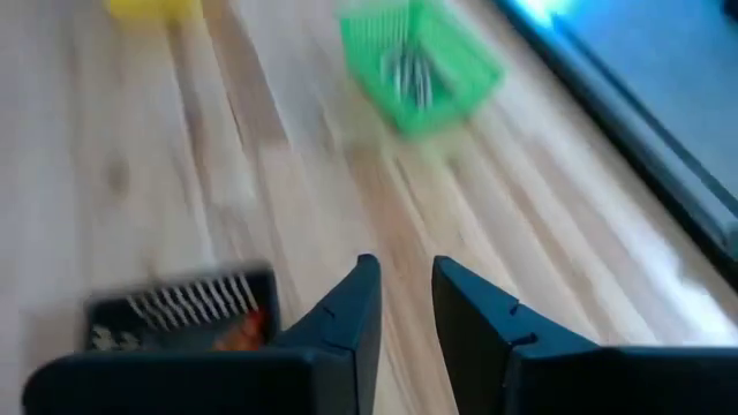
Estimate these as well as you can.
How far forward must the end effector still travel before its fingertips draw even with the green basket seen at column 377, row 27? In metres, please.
0.361 meters.

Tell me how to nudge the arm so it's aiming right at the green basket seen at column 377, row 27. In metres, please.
Left 0.010 meters and up 0.097 meters.

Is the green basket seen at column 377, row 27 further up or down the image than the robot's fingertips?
Up.

